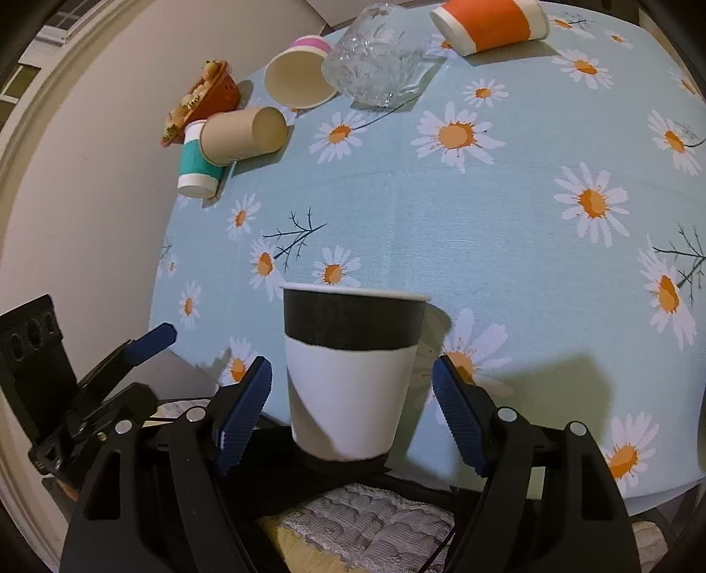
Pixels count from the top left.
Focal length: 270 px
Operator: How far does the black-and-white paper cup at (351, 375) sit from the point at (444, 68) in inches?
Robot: 9.9 inches
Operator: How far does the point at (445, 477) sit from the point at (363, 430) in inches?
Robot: 2.8 inches
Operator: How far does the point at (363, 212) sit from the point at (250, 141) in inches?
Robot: 5.6 inches
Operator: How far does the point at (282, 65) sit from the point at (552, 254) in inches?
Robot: 10.6 inches
